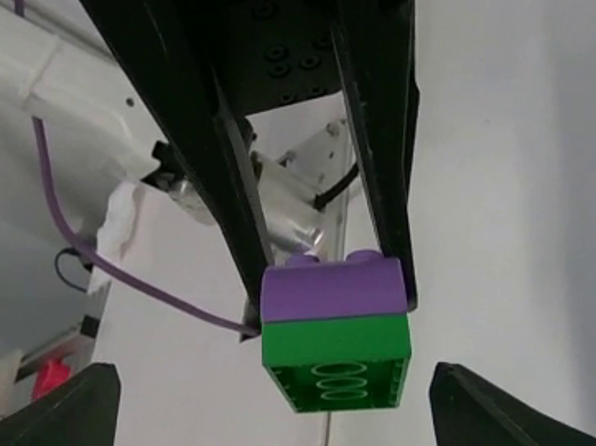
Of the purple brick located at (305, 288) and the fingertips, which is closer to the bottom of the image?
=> The fingertips.
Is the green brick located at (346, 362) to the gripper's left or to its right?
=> Right.
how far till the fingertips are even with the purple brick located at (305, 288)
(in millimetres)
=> 12 mm.
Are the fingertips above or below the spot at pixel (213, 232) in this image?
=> Below.
